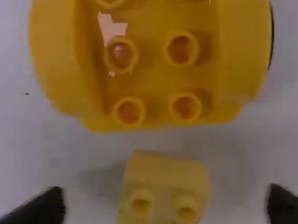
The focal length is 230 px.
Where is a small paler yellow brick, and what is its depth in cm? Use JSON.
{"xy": [161, 199], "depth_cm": 8.2}
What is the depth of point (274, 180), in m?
0.103
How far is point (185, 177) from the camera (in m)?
0.086
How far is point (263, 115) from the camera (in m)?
0.090
